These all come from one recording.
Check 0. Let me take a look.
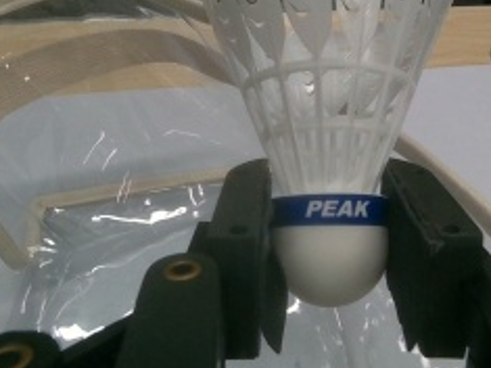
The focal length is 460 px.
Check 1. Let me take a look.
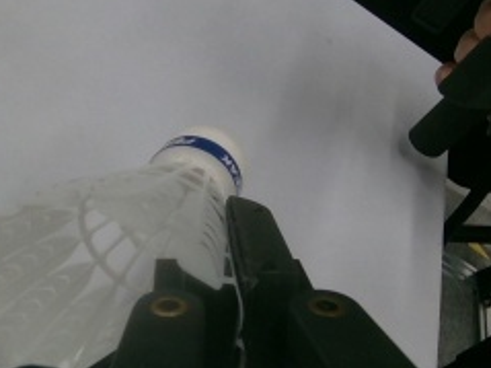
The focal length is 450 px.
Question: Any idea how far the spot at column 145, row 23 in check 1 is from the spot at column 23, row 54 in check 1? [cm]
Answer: 7.8cm

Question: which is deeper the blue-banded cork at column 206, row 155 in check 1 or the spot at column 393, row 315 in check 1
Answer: The spot at column 393, row 315 in check 1

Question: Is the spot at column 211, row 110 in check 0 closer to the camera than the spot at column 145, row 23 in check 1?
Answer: No

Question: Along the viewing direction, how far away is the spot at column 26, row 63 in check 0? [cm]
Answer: 23.7cm

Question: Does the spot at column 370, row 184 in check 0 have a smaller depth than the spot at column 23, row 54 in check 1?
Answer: Yes

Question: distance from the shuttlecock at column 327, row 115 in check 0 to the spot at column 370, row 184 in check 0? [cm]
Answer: 1.7cm

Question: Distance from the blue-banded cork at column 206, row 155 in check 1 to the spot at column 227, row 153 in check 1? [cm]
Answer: 1.2cm

